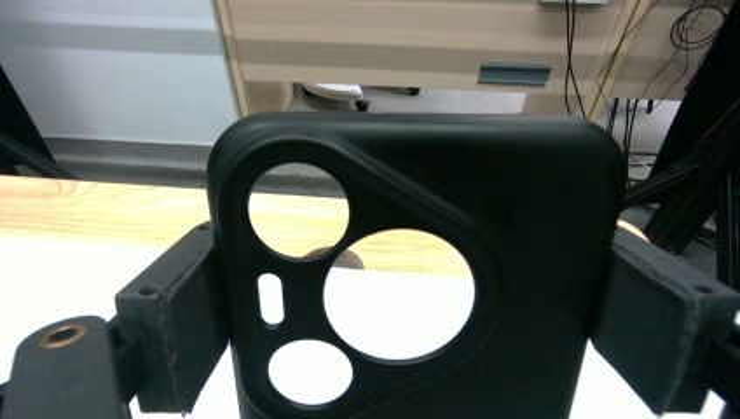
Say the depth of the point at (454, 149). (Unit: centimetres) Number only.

7.5

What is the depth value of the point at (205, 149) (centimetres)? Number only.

143.9

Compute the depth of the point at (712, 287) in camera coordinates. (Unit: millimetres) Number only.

65

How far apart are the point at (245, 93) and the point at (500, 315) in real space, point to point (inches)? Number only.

54.3

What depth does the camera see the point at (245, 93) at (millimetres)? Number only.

1313

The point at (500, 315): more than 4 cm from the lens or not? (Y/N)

Y.

